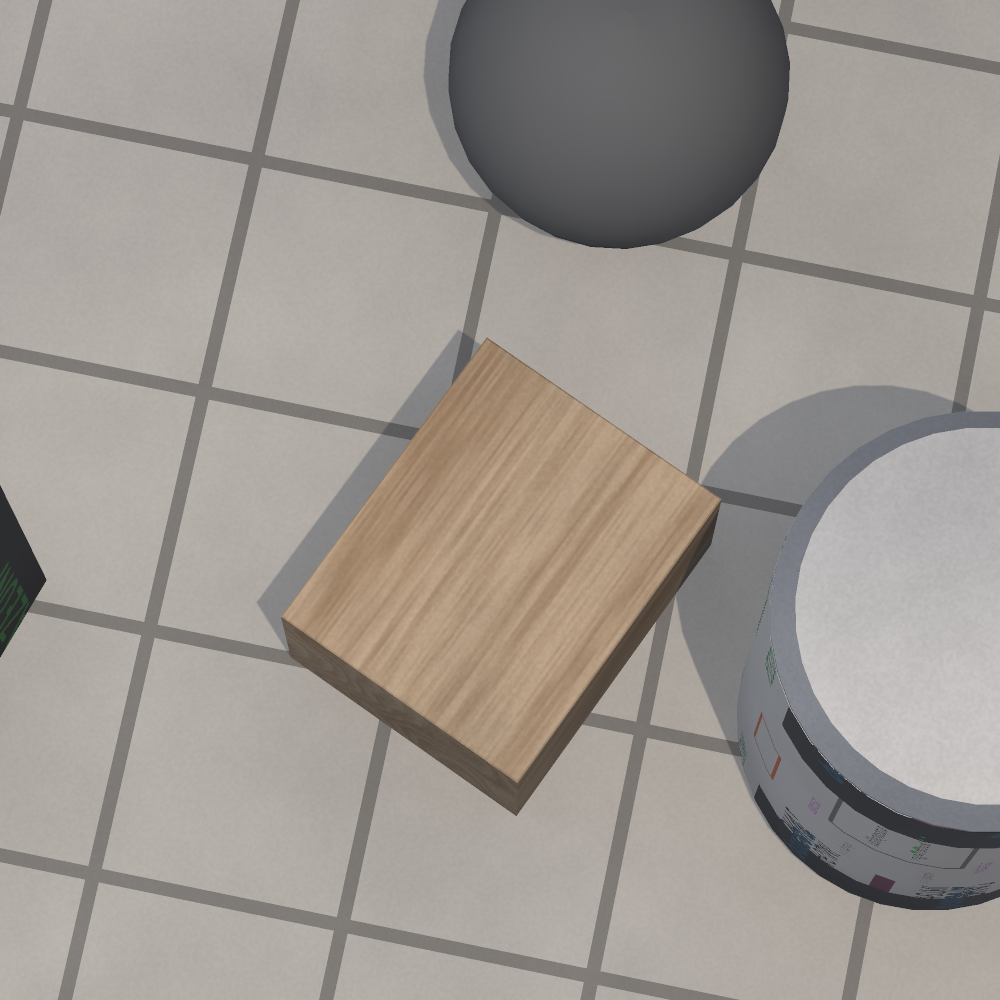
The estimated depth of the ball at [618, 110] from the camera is 0.80m.
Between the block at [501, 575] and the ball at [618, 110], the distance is 0.09m.
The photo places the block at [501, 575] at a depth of 0.80m.
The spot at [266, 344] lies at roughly 0.85m from the camera.
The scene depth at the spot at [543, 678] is 0.80m.
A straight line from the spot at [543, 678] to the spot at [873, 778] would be 0.09m long.
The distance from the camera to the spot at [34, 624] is 0.84m.
